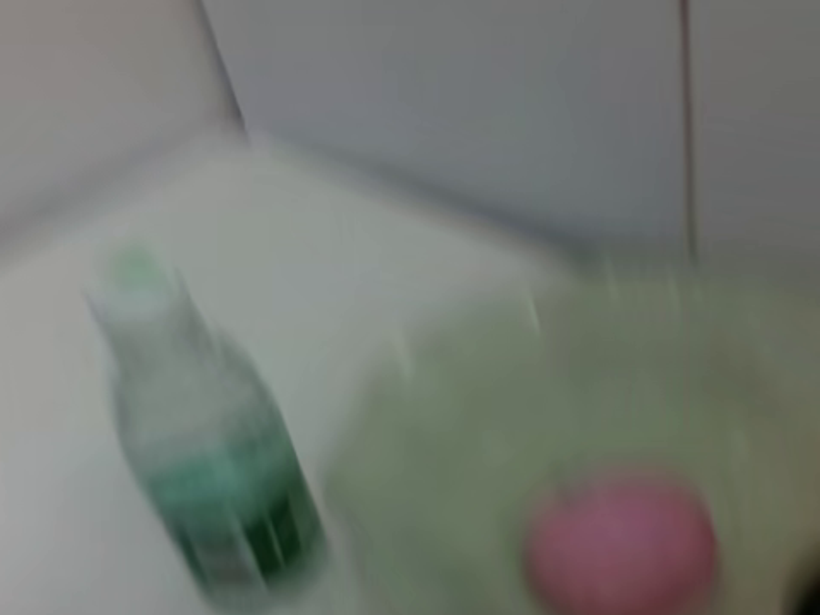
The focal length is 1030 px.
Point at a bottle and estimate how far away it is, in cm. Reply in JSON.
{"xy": [206, 442], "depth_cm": 35.9}
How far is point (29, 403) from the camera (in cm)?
64.0
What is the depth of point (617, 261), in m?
0.554
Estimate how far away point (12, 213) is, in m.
0.766
